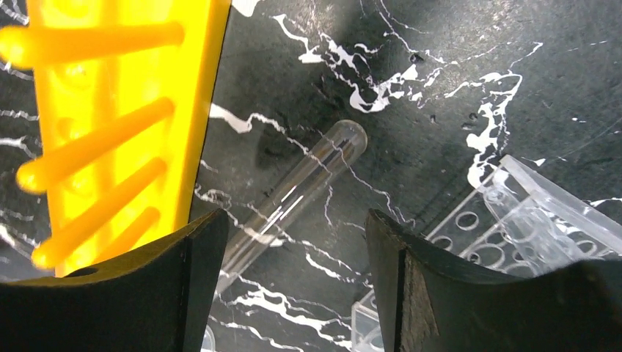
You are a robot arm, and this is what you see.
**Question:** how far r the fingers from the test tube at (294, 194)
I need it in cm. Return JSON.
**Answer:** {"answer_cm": 2.5}

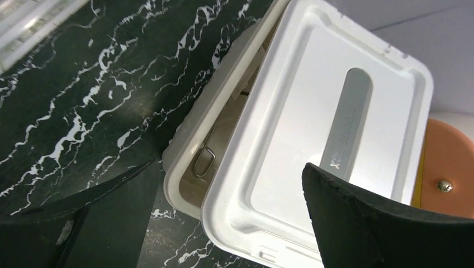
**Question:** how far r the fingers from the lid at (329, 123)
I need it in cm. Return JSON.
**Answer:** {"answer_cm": 14.9}

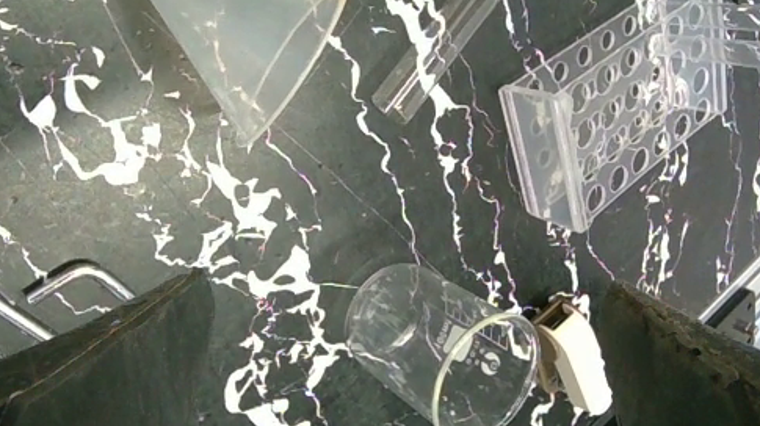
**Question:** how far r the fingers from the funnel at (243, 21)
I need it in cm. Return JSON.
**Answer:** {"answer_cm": 12.9}

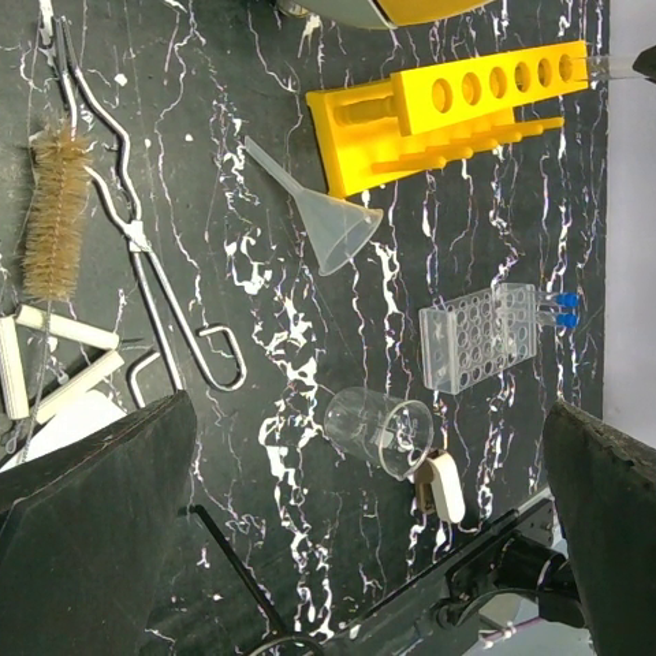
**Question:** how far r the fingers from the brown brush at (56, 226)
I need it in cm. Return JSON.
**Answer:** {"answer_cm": 23.5}

